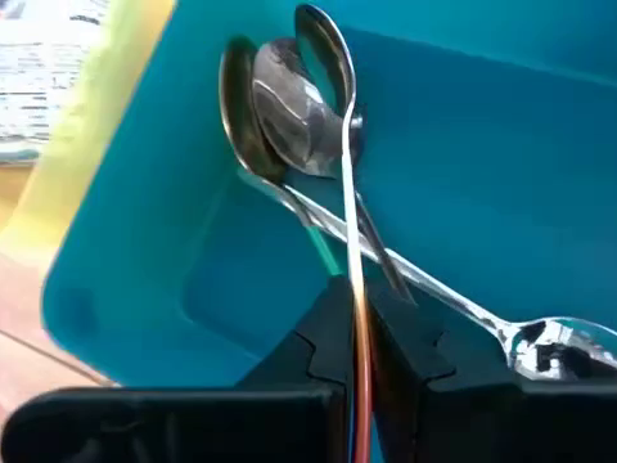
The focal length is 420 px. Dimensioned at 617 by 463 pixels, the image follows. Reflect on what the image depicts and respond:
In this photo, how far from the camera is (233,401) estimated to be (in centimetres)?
3.5

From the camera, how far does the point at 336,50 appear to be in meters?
0.151

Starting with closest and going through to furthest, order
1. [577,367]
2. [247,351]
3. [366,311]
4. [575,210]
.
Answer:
[366,311] → [577,367] → [575,210] → [247,351]

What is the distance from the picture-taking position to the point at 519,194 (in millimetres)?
167

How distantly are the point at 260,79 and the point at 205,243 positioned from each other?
86mm

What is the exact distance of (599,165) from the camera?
0.524 ft

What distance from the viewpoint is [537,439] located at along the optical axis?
3.6cm

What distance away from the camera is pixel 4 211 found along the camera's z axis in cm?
25.7

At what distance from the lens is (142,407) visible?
35 mm

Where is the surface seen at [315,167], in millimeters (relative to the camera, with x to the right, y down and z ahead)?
(3, -26, 168)

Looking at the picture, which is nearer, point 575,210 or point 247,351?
point 575,210

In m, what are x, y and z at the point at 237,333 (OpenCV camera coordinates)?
(-0.033, 0.048, 0.196)

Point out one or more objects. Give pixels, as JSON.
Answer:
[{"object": "metal spoon", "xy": [346, 154]}]

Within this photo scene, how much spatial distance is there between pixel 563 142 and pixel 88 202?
0.184 metres

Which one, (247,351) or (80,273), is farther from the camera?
(247,351)

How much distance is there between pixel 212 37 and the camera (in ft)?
0.559

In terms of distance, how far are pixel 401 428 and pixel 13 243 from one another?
0.170 meters

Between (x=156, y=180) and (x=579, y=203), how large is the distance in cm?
16.9
